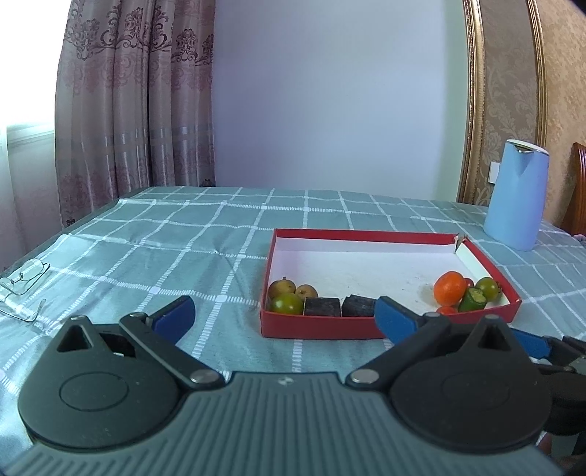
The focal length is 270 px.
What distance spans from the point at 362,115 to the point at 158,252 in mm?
1008

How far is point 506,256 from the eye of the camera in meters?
0.396

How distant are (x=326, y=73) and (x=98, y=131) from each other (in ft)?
3.102

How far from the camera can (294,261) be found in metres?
0.372

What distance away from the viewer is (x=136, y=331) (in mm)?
78

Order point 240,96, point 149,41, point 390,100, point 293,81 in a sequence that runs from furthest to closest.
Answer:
point 240,96
point 293,81
point 390,100
point 149,41

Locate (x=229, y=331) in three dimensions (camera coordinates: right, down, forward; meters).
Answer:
(-0.054, 0.096, 0.247)

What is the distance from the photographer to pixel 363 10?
2.857 ft

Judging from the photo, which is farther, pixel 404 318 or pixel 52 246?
pixel 52 246

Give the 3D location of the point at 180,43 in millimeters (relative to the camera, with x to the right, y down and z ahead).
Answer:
(-486, -869, 972)

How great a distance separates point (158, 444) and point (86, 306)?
30.4cm

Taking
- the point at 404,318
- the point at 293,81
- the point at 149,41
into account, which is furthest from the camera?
the point at 293,81

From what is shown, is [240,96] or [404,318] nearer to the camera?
[404,318]

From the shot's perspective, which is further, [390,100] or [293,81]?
[293,81]

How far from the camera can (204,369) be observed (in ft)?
0.208

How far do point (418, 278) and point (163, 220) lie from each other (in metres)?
0.455

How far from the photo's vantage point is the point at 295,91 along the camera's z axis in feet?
3.651

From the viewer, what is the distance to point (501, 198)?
454 mm

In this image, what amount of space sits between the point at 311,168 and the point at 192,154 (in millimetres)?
576

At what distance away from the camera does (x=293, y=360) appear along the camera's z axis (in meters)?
0.219

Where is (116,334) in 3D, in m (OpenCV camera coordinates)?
(-0.061, 0.037, 0.080)

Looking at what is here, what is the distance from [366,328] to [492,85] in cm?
111.2

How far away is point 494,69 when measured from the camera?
2.278ft
